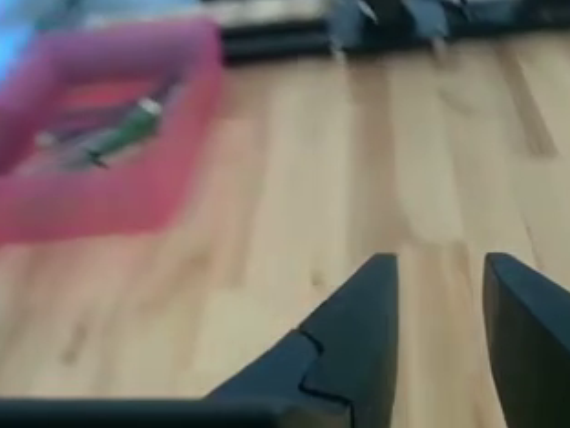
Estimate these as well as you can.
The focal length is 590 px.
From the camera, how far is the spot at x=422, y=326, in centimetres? 35.9 cm
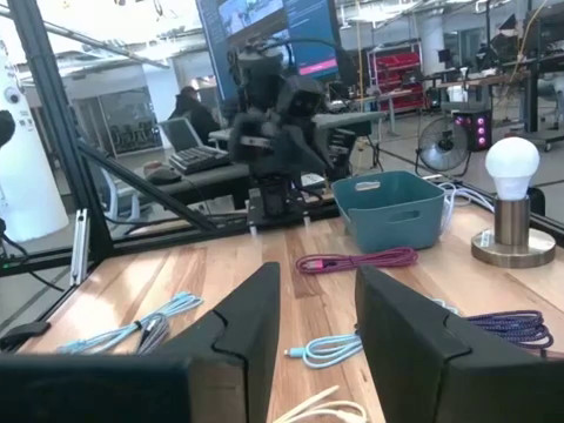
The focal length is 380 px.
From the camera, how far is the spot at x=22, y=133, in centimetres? 351.5 cm
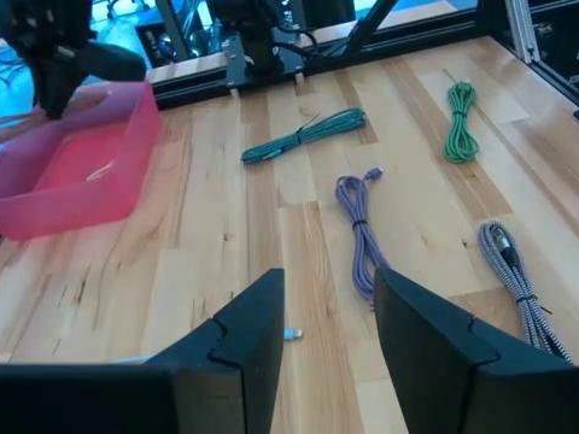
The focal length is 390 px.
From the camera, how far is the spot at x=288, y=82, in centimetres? 63.3 cm
